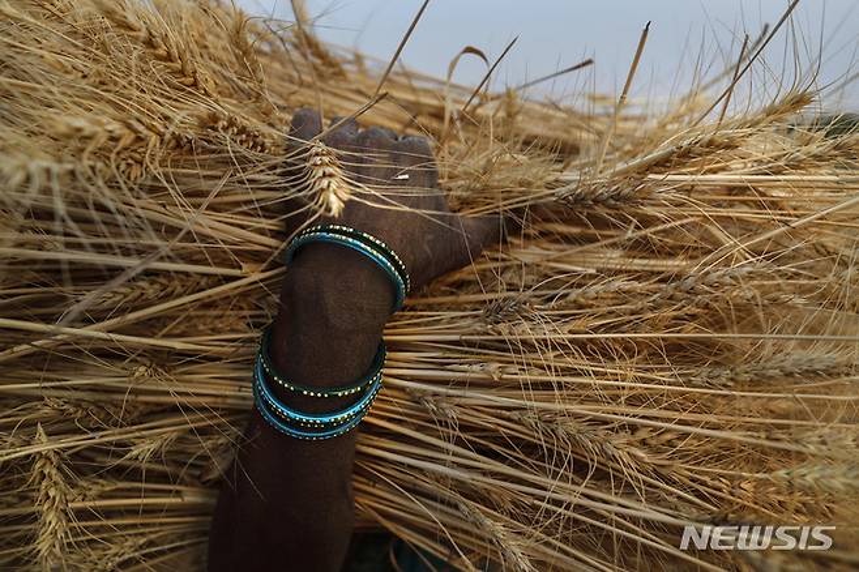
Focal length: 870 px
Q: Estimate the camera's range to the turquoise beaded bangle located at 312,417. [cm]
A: 46.5 cm
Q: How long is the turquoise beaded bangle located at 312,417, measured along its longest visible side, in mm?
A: 60 mm
